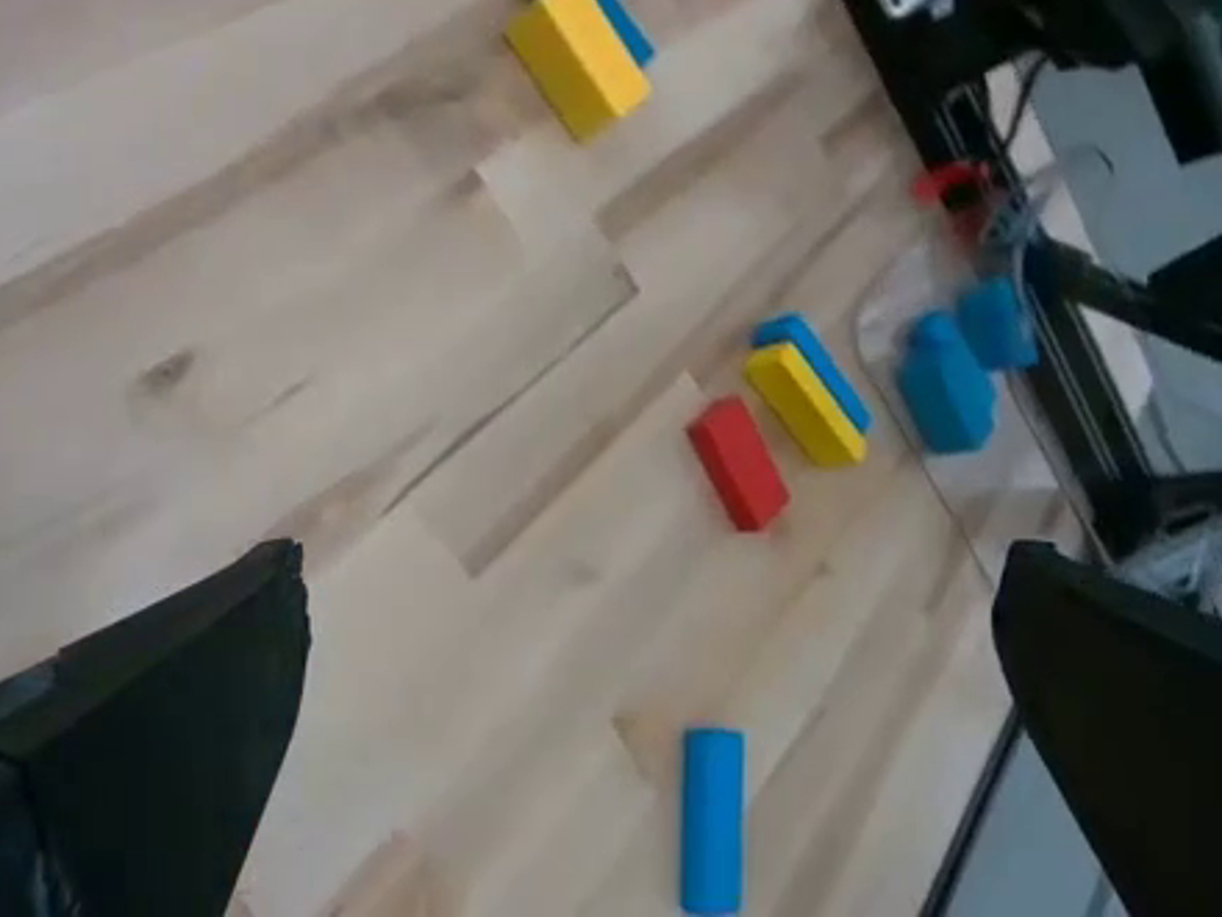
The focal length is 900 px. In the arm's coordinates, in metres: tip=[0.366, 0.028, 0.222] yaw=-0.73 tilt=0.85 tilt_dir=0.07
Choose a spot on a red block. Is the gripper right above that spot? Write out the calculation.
Red block: pixel (726, 434)
Where the gripper would land: (168, 607)
Gap right in the picture ≈ 0.240 m
Gap up in the picture ≈ 0.083 m
Picture right, in the arm's axes = (cos(yaw), sin(yaw)) = (cos(-0.73), sin(-0.73)) = (0.745, -0.667)
Picture up, in the arm's axes = (-sin(yaw), cos(yaw)) = (0.667, 0.745)
Move = gap right × picture right + gap up × picture up = 0.240 × (0.745, -0.667) + 0.083 × (0.667, 0.745) = (0.234, -0.098) m
Goal = tip + move = (0.366, 0.028) + (0.234, -0.098) = (0.600, -0.070) m
Length of the move = √(0.234² + (-0.098)²) = 0.254 m
Lined up (within 0.02 m)? 0.254 ≥ 0.02, so no
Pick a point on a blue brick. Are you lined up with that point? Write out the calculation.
Blue brick: pixel (781, 332)
Where the gripper would land: (168, 607)
Gap right in the picture ≈ 0.274 m
Gap up in the picture ≈ 0.139 m
Picture right, in the arm's axes = (cos(yaw), sin(yaw)) = (cos(-0.73), sin(-0.73)) = (0.745, -0.667)
Picture up, in the arm's axes = (-sin(yaw), cos(yaw)) = (0.667, 0.745)
Move = gap right × picture right + gap up × picture up = 0.274 × (0.745, -0.667) + 0.139 × (0.667, 0.745) = (0.297, -0.079) m
Goal = tip + move = (0.366, 0.028) + (0.297, -0.079) = (0.663, -0.051) m
Length of the move = √(0.297² + (-0.079)²) = 0.307 m
Lined up (within 0.02 m)? 0.307 ≥ 0.02, so no
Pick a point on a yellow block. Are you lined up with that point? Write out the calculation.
Yellow block: pixel (573, 51)
Where the gripper would land: (168, 607)
Gap right in the picture ≈ 0.133 m
Gap up in the picture ≈ 0.234 m
Picture right, in the arm's axes = (cos(yaw), sin(yaw)) = (cos(-0.73), sin(-0.73)) = (0.745, -0.667)
Picture up, in the arm's axes = (-sin(yaw), cos(yaw)) = (0.667, 0.745)
Move = gap right × picture right + gap up × picture up = 0.133 × (0.745, -0.667) + 0.234 × (0.667, 0.745) = (0.255, 0.086) m
Goal = tip + move = (0.366, 0.028) + (0.255, 0.086) = (0.621, 0.114) m
Length of the move = √(0.255² + 0.086²) = 0.269 m
Lined up (within 0.02 m)? 0.269 ≥ 0.02, so no
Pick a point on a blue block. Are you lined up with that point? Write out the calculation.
Blue block: pixel (715, 746)
Where the gripper would land: (168, 607)
Gap right in the picture ≈ 0.229 m
Gap up in the picture ≈ -0.058 m
Picture right, in the arm's axes = (cos(yaw), sin(yaw)) = (cos(-0.73), sin(-0.73)) = (0.745, -0.667)
Picture up, in the arm's axes = (-sin(yaw), cos(yaw)) = (0.667, 0.745)
Move = gap right × picture right + gap up × picture up = 0.229 × (0.745, -0.667) + (-0.058) × (0.667, 0.745) = (0.132, -0.196) m
Goal = tip + move = (0.366, 0.028) + (0.132, -0.196) = (0.498, -0.168) m
Length of the move = √(0.132² + (-0.196)²) = 0.236 m
Lined up (within 0.02 m)? 0.236 ≥ 0.02, so no
